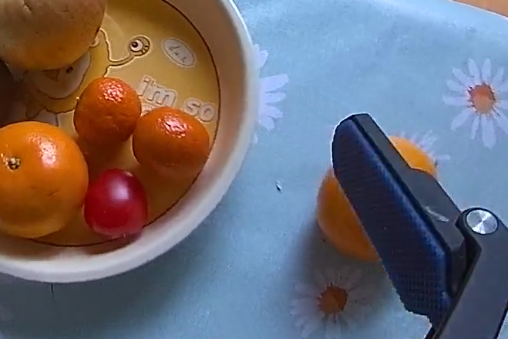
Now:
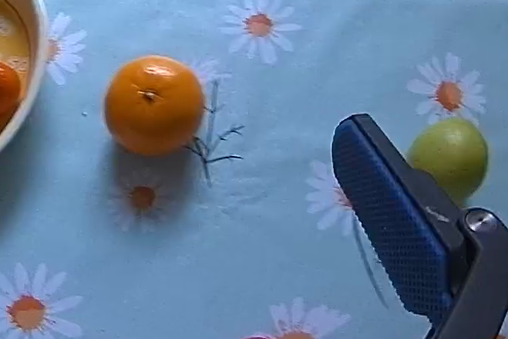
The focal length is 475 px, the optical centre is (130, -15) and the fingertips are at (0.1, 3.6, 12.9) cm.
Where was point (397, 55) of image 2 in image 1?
out of view
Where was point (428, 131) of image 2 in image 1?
out of view
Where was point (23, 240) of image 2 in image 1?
[178, 336]
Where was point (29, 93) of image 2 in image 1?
[228, 165]
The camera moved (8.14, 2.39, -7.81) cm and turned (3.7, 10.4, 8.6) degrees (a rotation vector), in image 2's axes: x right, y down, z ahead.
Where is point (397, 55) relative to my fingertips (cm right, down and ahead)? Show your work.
Same point in image 1: out of view, so can't triangulate
Depth by eye ≈ 28.9 cm
Right of the camera ≈ 18.5 cm
Down from the camera ≈ 4.9 cm
Offset = (right, down, depth) - fingertips = (18.5, 4.9, 28.9) - (0.1, 3.6, 12.9) = (18.4, 1.3, 16.0) cm
Between the fingers? no
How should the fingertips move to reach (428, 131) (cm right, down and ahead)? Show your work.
Same point in image 1: out of view, so can't triangulate
Depth by eye ≈ 22.4 cm
Right of the camera ≈ 17.1 cm
Down from the camera ≈ 8.4 cm
Offset = (right, down, depth) - fingertips = (17.1, 8.4, 22.4) - (0.1, 3.6, 12.9) = (17.0, 4.8, 9.5) cm
Between the fingers? no
